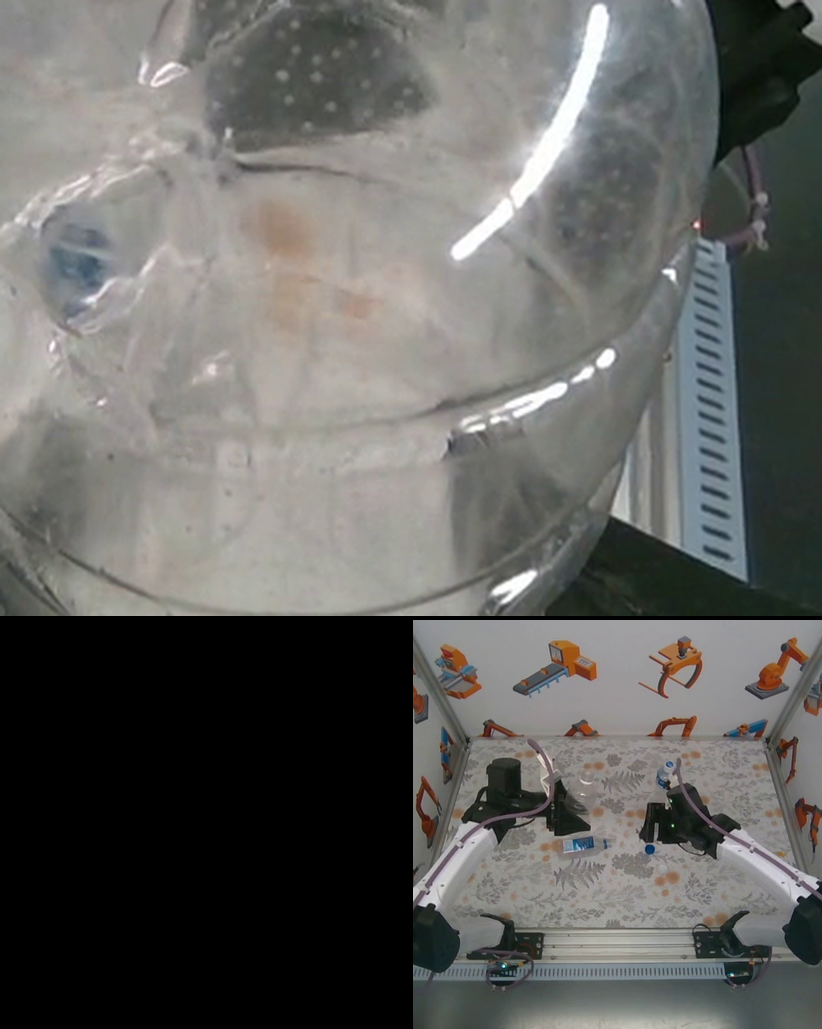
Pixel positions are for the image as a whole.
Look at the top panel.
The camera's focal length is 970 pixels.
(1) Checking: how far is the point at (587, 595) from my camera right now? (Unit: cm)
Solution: Along the camera's viewing axis, the point at (587, 595) is 9.0 cm out.
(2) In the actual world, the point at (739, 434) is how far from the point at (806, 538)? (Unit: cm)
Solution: Going straight from the point at (739, 434) to the point at (806, 538) covers 6.3 cm.
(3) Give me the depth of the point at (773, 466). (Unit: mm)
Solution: The depth of the point at (773, 466) is 572 mm.
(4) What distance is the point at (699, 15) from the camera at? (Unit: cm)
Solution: From the lens, the point at (699, 15) is about 51.1 cm away.
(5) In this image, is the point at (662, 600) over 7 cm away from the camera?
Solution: yes
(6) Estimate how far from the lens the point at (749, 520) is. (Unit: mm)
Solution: The range from the camera to the point at (749, 520) is 544 mm.
